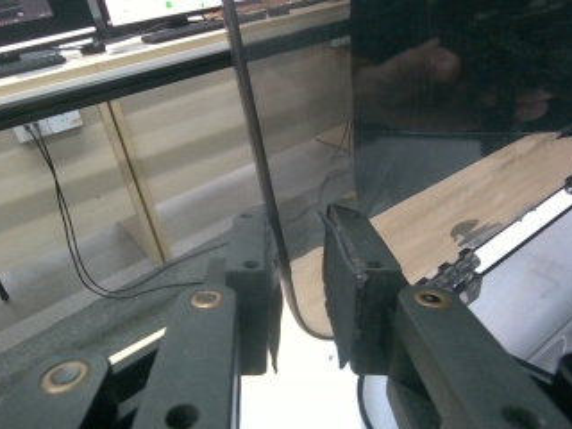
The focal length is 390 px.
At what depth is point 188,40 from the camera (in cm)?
119.5

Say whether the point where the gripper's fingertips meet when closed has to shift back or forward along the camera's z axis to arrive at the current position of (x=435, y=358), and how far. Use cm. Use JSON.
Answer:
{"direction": "back", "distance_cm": 5.3}

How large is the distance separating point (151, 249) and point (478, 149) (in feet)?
4.469

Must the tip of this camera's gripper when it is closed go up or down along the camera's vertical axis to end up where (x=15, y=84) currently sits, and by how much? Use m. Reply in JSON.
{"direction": "up", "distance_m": 0.332}

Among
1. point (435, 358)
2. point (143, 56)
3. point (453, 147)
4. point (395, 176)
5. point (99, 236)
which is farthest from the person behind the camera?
point (99, 236)

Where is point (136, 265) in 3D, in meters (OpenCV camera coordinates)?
(-0.575, 0.196, 1.449)

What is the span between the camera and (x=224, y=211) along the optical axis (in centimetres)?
172.9

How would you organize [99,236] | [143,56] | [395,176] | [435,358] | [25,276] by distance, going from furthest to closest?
[99,236], [25,276], [143,56], [395,176], [435,358]

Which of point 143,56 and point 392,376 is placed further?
point 143,56

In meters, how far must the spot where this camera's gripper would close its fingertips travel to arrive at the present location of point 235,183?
1.850

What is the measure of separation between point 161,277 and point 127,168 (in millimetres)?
414

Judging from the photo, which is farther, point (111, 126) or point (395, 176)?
point (111, 126)

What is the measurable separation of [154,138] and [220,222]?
1.721 ft

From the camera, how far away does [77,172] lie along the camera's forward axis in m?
1.111

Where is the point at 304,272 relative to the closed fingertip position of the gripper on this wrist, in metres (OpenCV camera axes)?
(0.003, 0.011, 0.004)

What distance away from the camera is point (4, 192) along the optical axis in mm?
1004

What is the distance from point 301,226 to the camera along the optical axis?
11.2cm

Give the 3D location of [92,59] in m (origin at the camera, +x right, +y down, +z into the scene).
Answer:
(-0.578, -0.461, 1.107)

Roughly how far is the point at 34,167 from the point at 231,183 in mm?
1008

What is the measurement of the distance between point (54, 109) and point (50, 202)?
1.533ft

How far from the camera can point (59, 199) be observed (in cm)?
109.9

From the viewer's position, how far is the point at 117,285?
4.458 feet

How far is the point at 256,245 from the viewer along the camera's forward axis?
8.9 centimetres

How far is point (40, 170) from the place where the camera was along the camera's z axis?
40.81 inches

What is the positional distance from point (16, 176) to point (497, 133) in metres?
1.180

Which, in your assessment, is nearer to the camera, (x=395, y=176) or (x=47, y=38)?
(x=395, y=176)

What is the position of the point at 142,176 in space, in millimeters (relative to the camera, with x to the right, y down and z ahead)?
(-483, -129, 1264)
